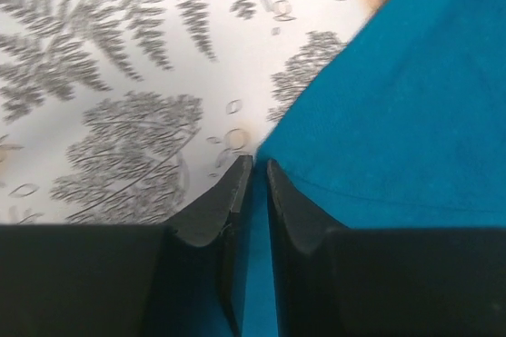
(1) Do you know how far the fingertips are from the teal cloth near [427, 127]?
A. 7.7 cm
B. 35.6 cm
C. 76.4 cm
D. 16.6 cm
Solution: A. 7.7 cm
